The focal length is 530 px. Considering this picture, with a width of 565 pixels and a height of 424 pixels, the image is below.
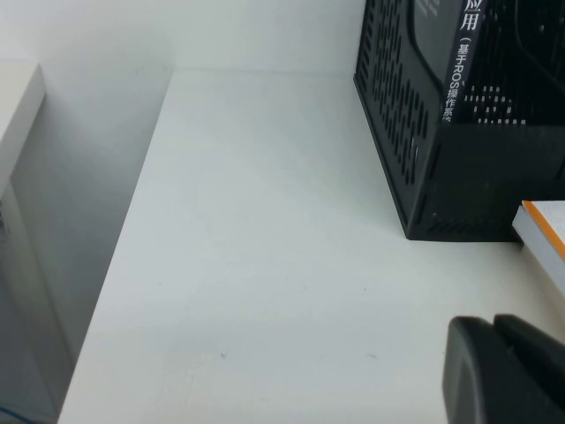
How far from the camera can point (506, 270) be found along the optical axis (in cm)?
36.8

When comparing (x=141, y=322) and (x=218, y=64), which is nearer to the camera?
(x=141, y=322)

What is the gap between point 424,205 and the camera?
364mm

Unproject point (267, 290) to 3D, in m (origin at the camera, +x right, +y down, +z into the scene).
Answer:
(-0.008, 0.041, 0.328)

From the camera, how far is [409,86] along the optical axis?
0.386 metres

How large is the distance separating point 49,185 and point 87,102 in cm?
12.3

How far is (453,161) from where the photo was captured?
0.342 meters

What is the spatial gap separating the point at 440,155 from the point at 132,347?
0.215 metres

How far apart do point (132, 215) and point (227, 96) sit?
20.1cm

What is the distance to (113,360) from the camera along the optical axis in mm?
278

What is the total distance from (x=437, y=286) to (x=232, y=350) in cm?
14.3

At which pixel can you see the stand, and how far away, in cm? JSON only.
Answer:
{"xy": [396, 114], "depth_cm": 41.5}

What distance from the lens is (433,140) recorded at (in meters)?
0.331

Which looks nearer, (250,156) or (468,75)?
(468,75)

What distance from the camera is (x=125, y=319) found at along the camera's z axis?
299mm

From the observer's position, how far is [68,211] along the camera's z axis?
66.5 cm

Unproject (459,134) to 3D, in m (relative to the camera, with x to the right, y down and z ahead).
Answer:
(0.110, -0.054, 0.329)
